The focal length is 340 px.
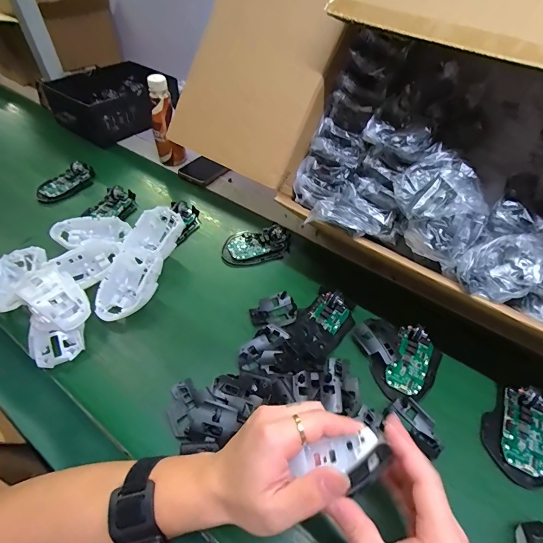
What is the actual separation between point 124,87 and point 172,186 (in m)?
0.332

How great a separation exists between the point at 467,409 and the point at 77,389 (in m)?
0.478

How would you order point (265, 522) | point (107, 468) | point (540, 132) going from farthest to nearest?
point (540, 132)
point (107, 468)
point (265, 522)

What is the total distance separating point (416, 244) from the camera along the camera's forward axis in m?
0.384

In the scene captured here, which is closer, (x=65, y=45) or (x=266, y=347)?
(x=266, y=347)

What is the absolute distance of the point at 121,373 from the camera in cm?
44.7

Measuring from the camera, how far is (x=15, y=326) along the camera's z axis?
1.570ft

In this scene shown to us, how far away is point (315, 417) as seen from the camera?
27.1cm

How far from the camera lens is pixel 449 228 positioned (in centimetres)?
36.4

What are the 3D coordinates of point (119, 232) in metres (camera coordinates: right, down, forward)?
(-0.256, -0.066, 0.567)

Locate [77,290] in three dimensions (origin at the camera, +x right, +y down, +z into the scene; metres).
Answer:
(-0.254, 0.025, 0.440)

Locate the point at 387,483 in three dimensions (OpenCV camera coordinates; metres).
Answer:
(0.109, 0.200, 0.316)

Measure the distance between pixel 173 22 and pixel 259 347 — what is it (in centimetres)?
105.9

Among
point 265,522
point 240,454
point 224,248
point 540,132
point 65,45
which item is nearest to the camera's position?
point 265,522

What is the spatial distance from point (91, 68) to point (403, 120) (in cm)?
82.2

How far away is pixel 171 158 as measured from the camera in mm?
692

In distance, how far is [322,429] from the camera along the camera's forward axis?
26.9cm

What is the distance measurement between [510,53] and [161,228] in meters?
0.477

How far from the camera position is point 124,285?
0.494m

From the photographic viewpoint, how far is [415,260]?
414 millimetres

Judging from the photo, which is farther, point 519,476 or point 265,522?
point 519,476

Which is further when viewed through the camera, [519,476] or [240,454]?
[519,476]

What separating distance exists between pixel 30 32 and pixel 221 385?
76.4 centimetres
